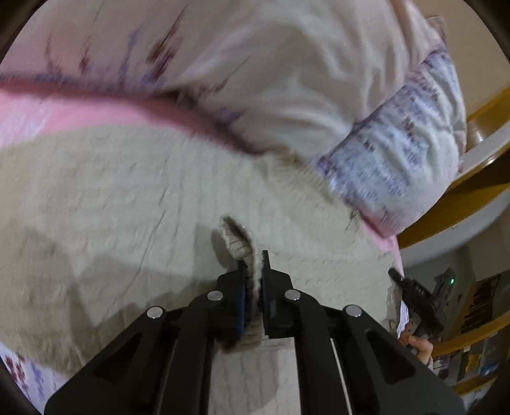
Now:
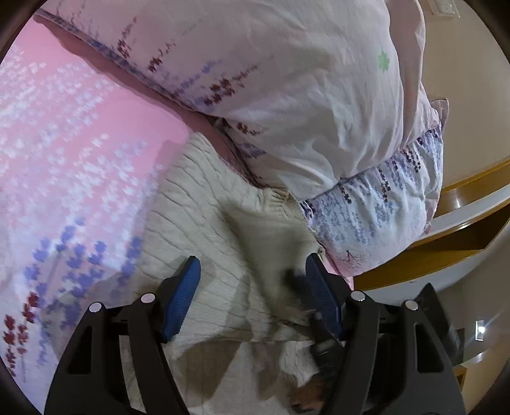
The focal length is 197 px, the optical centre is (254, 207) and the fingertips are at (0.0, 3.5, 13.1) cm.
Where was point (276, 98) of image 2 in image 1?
[224, 36]
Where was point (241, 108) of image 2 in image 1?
[190, 65]
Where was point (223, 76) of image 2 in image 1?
[155, 39]
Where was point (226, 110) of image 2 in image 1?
[176, 76]
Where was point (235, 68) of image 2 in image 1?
[163, 24]
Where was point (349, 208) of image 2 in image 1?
[374, 157]
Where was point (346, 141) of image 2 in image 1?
[340, 65]
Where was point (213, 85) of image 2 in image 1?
[149, 54]
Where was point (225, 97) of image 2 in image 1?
[169, 61]
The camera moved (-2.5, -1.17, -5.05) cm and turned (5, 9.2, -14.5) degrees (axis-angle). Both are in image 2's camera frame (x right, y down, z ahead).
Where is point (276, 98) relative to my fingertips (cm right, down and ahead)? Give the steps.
Match in image 1: (224, 36)
Lens distortion: too large to triangulate
Depth ≈ 14.5 cm
Right of the camera ≈ 1.8 cm
Down from the camera ≈ -9.0 cm
Offset = (right, down, depth) − fingertips = (1.8, -9.0, 14.5) − (0.0, 3.5, 13.1) = (1.8, -12.5, 1.4) cm
Is that point where the fingertips would close? no
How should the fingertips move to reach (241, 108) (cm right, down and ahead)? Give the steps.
Match in image 1: (190, 65)
Lens distortion: too large to triangulate
Depth ≈ 15.7 cm
Right of the camera ≈ -1.1 cm
Down from the camera ≈ -8.7 cm
Offset = (right, down, depth) − fingertips = (-1.1, -8.7, 15.7) − (0.0, 3.5, 13.1) = (-1.1, -12.2, 2.6) cm
Is that point where the fingertips would close? no
